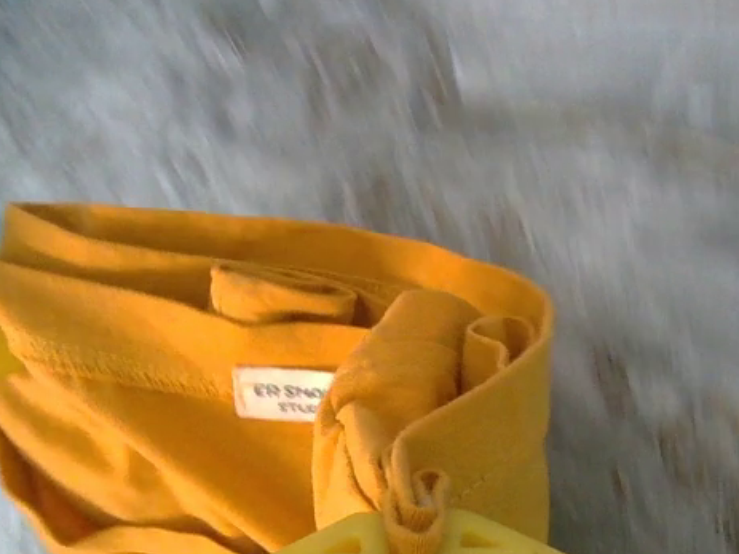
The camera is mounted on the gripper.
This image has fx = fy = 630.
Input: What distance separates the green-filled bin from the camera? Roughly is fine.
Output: green-filled bin not visible
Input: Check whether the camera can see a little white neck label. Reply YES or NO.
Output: YES
